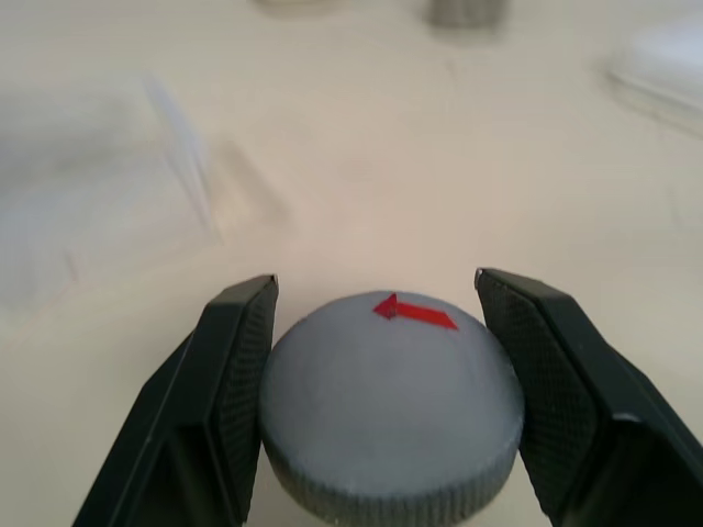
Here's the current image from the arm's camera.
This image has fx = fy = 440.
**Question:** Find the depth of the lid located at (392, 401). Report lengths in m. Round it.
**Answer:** 0.07

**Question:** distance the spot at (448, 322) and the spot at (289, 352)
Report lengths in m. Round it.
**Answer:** 0.03

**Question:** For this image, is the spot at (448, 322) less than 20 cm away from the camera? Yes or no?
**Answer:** yes

